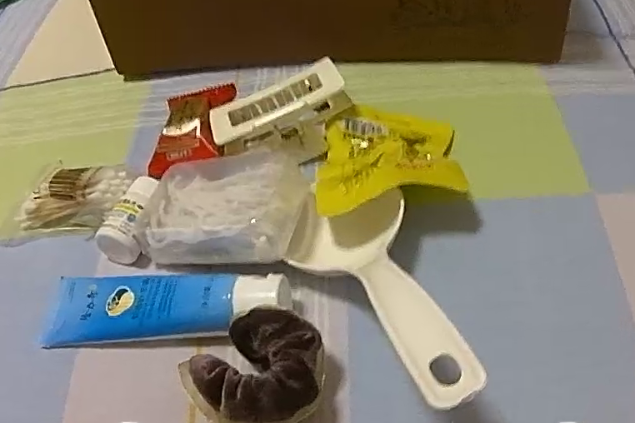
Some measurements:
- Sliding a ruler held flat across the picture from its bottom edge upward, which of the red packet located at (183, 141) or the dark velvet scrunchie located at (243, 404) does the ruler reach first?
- The dark velvet scrunchie
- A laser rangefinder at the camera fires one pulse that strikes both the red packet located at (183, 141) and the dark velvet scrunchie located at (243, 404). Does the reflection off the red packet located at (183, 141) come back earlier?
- No
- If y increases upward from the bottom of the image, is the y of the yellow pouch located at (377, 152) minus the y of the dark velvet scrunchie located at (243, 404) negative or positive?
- Positive
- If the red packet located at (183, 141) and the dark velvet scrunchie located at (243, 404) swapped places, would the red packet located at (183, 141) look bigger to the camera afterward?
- Yes
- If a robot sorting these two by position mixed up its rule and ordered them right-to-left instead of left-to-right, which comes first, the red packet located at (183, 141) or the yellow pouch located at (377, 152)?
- The yellow pouch
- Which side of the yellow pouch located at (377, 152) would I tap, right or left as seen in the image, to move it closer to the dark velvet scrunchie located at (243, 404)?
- Right
